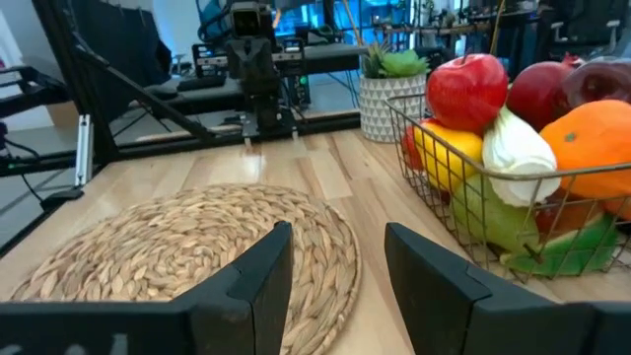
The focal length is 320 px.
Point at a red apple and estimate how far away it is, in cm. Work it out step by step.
Pixel: (467, 85)
Edge pixels: (467, 55), (467, 130)
Size in pixels = 130 - 55 = 75 px
Real size ≈ 7.9 cm
Depth = focal length * real size / size in pixels = 320 * 7.9 / 75 = 33.7 cm
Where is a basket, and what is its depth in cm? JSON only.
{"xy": [564, 238], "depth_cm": 27.5}
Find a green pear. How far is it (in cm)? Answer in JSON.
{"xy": [511, 233], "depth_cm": 28.1}
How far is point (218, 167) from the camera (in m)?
0.608
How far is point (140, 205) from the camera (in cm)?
47.1
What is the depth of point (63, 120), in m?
3.958
